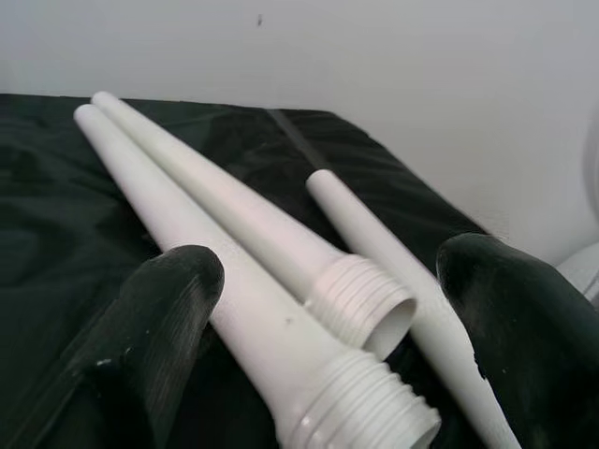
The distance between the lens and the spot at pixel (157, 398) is 0.064 meters.
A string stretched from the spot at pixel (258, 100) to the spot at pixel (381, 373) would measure 0.437 meters.
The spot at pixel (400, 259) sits 0.208 meters from the camera.
